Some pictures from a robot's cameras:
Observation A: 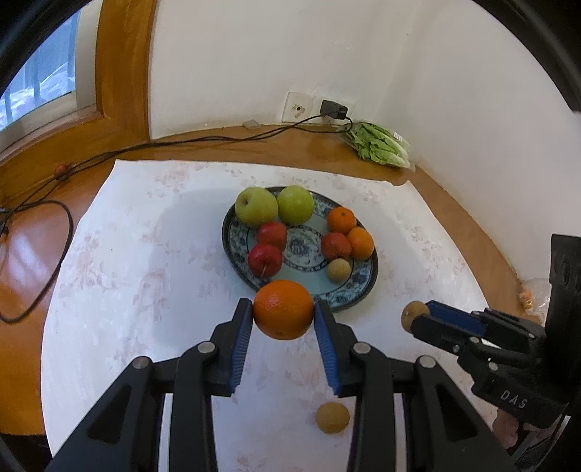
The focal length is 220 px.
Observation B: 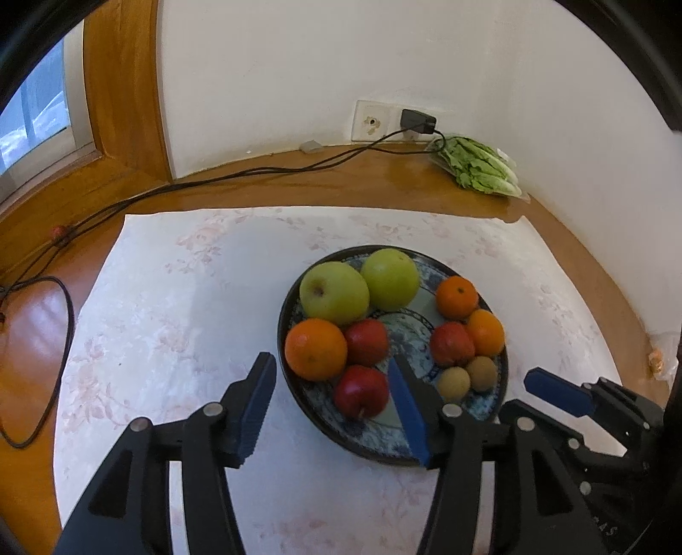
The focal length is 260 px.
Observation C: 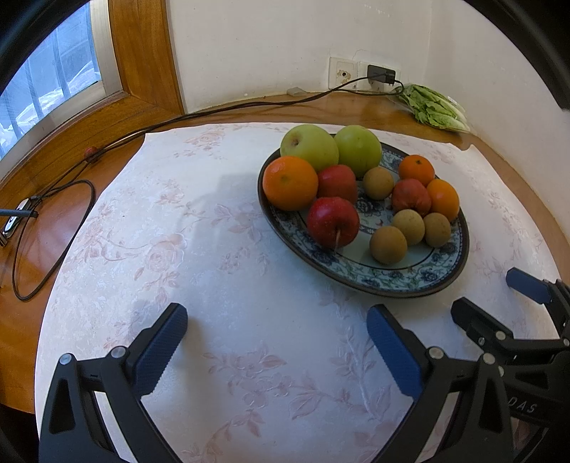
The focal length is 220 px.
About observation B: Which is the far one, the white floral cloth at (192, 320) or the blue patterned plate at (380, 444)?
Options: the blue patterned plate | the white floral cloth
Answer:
the white floral cloth
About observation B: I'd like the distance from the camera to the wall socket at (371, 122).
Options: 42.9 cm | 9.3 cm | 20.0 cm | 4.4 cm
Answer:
42.9 cm
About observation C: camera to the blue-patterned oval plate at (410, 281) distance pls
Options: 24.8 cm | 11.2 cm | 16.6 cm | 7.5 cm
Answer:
11.2 cm
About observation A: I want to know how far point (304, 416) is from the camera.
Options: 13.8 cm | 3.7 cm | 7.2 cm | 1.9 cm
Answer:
13.8 cm
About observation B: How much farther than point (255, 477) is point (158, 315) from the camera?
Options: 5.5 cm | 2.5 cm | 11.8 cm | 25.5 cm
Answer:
5.5 cm
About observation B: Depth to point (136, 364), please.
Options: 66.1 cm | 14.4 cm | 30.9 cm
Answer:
14.4 cm
